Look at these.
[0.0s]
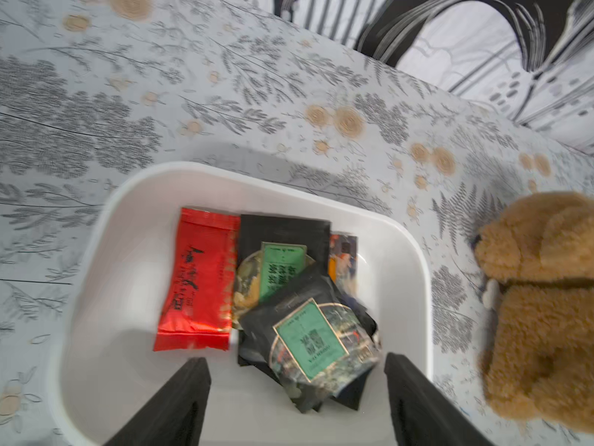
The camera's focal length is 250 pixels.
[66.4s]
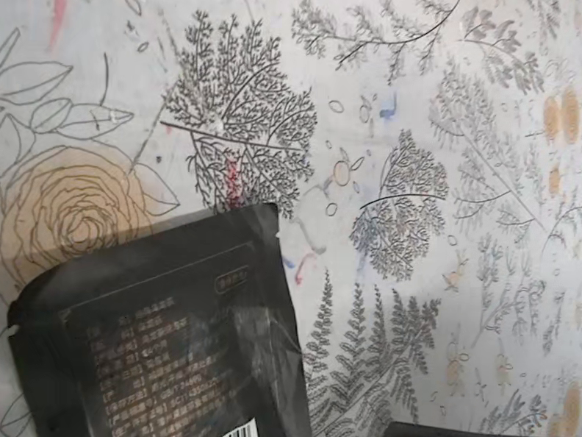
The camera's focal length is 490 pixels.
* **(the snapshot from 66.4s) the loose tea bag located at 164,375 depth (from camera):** 4.9 inches
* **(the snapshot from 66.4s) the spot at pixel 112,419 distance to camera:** 4.6 inches
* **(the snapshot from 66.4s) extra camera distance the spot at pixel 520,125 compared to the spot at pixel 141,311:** 7.7 inches
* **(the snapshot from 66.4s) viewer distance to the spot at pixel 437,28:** 9.5 inches
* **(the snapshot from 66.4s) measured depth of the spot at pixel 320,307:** 7.1 inches
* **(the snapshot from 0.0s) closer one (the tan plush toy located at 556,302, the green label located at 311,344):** The green label
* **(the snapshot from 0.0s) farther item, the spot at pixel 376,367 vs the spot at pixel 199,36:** The spot at pixel 199,36
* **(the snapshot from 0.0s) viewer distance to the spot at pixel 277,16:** 12.4 inches
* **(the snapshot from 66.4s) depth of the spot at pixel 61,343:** 4.3 inches
